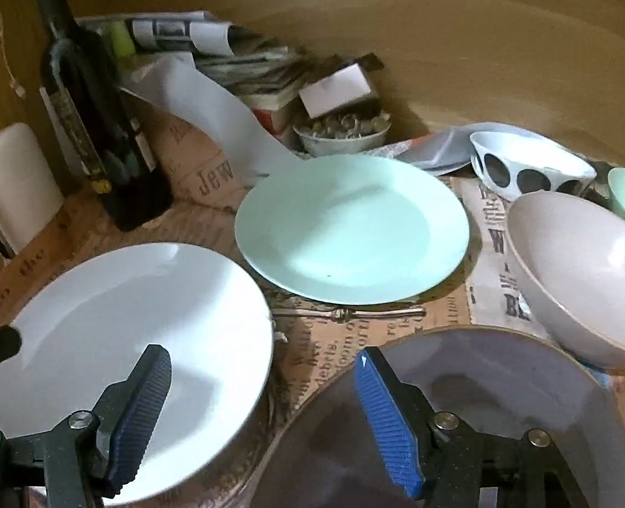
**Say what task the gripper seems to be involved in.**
Handling or sorting dishes

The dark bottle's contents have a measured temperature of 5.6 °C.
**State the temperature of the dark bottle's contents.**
5.6 °C

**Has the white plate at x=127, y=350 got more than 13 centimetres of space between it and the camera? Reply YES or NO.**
YES

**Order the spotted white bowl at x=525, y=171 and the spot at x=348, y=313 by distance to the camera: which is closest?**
The spot at x=348, y=313

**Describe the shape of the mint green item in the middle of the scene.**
It is round and fairly flat, with a slightly raised rim.

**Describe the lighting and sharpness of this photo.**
Warm, uneven indoor light; slightly soft and grainy

